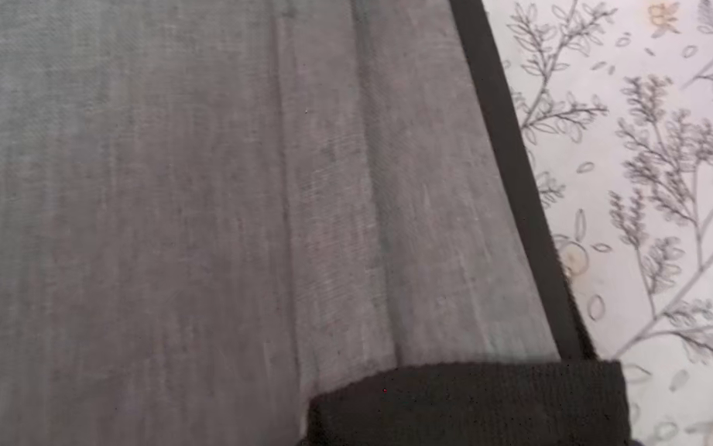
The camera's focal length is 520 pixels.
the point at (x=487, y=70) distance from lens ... 11.8 centimeters
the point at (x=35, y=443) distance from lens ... 10.5 centimeters
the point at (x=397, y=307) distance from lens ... 10.5 centimeters
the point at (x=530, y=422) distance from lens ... 8.9 centimeters
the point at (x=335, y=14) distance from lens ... 12.7 centimeters
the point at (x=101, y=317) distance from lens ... 11.0 centimeters
